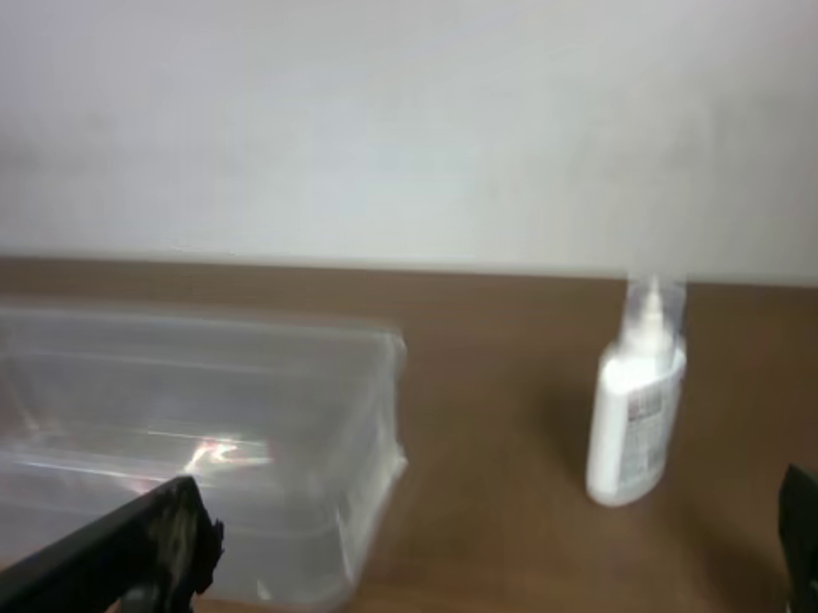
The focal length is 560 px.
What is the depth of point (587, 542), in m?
0.316
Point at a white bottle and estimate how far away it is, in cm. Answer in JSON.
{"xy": [643, 360], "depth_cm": 29.7}
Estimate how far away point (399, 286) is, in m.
0.616
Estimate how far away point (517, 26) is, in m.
0.532
